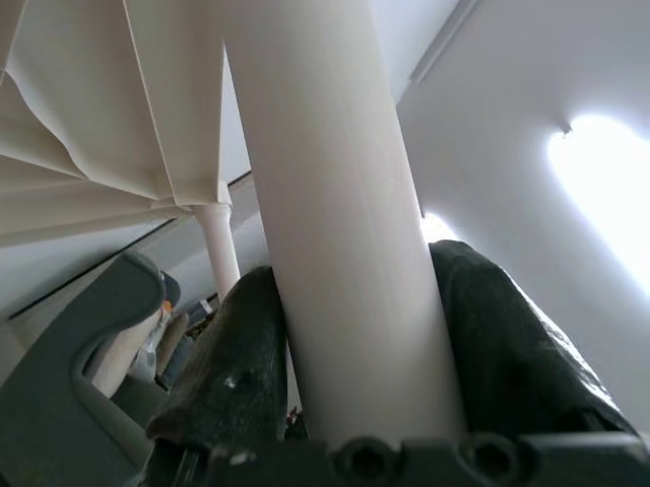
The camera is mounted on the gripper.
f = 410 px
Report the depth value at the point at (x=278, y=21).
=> It's roughly 7.4 cm from the lens.
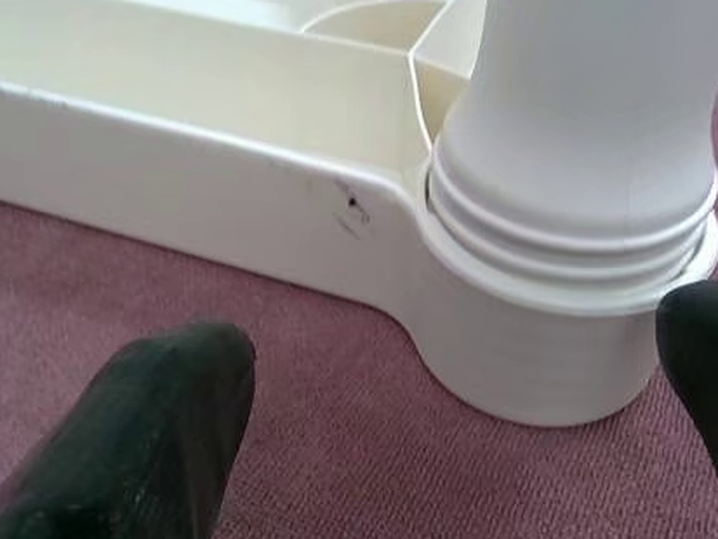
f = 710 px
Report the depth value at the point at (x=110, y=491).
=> It's roughly 6.2 cm from the lens.
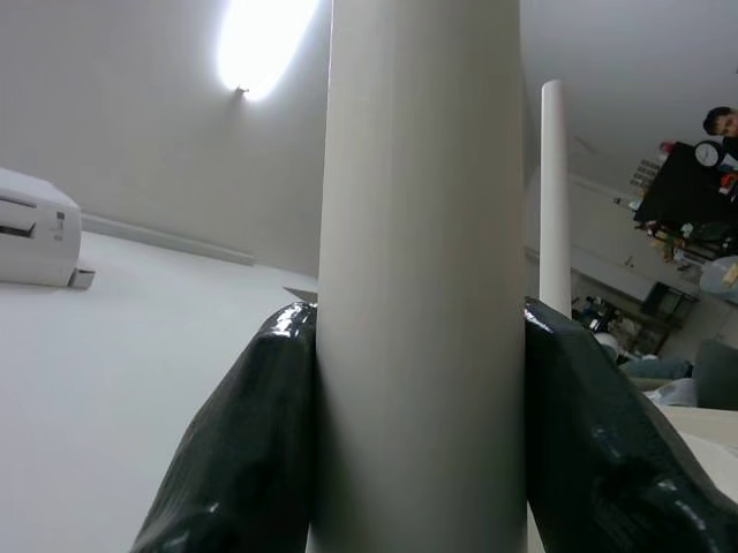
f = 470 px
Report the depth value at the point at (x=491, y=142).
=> It's roughly 7.1 cm from the lens.
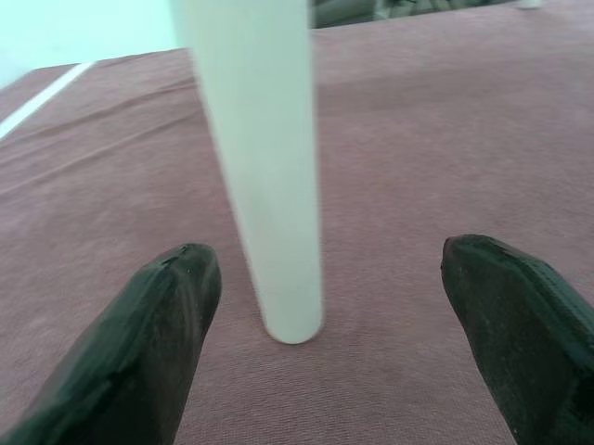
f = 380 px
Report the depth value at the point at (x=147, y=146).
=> It's roughly 37.3 cm from the lens.
